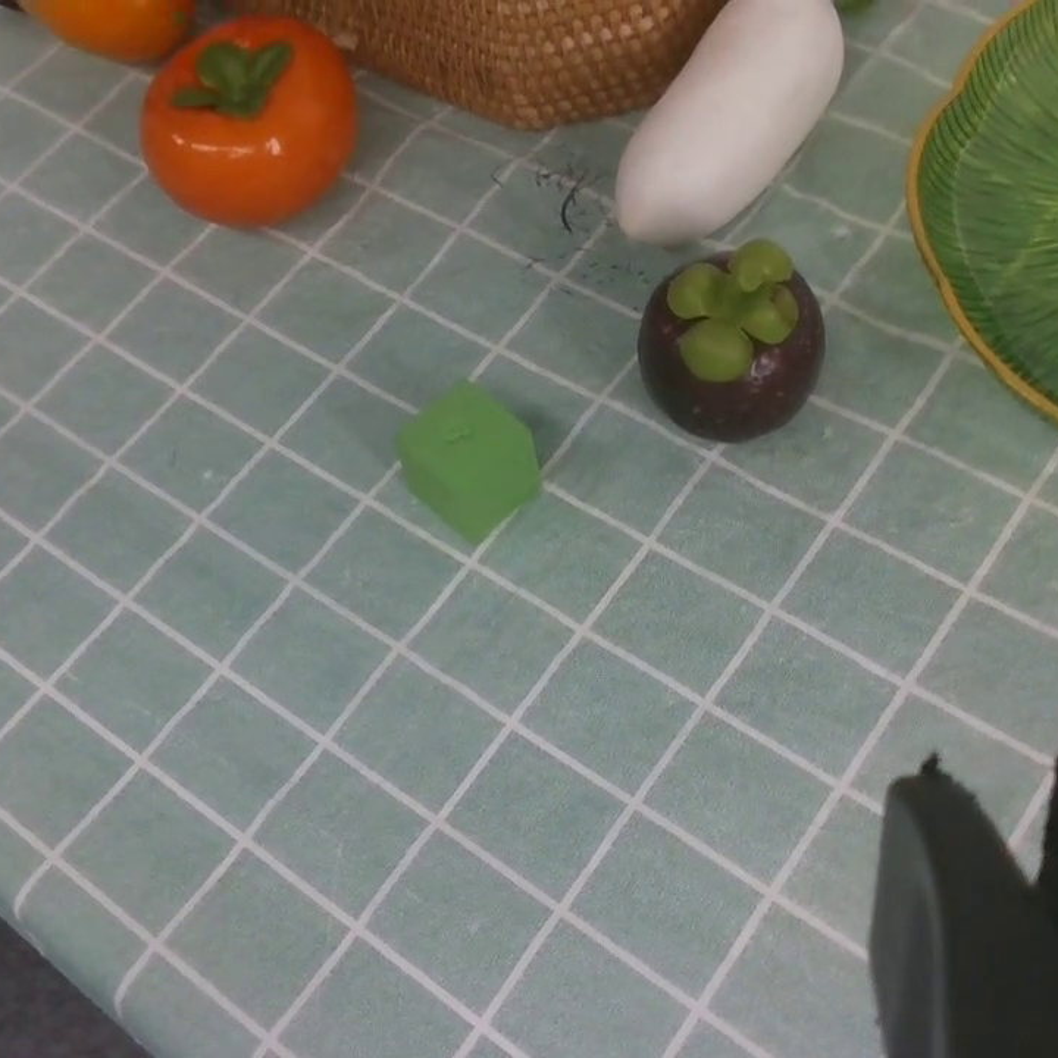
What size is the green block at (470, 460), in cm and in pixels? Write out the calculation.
True span ≈ 4.6 cm
Edge pixels: (423, 409), (515, 509)
Apparent span = √((515 − 423)² + (509 − 409)²) = 136 px
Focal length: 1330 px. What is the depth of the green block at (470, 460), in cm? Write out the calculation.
Depth = focal length × true span ÷ apparent span = 1330 × 4.6 ÷ 136 = 45.0 cm
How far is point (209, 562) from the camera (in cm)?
47.7
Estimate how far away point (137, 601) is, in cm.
47.3
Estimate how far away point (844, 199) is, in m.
0.516
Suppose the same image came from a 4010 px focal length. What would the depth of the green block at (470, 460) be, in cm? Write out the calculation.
Depth = focal length × true span ÷ apparent span = 4010 × 4.6 ÷ 136 = 135.6 cm
